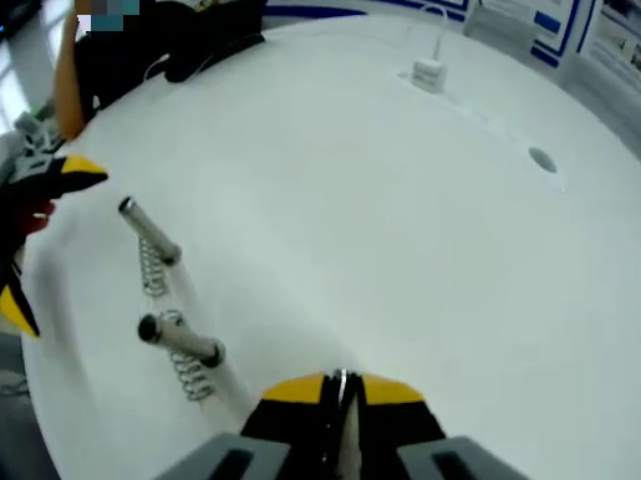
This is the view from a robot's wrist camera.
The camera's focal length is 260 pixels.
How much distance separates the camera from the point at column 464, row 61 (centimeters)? 37.0 cm
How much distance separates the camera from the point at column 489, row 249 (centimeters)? 14.9 cm
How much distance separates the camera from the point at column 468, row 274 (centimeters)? 14.1 cm
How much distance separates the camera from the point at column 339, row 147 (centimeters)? 20.8 cm
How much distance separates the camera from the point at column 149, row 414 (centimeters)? 10.4 cm
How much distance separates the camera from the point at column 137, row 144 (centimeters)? 25.4 cm
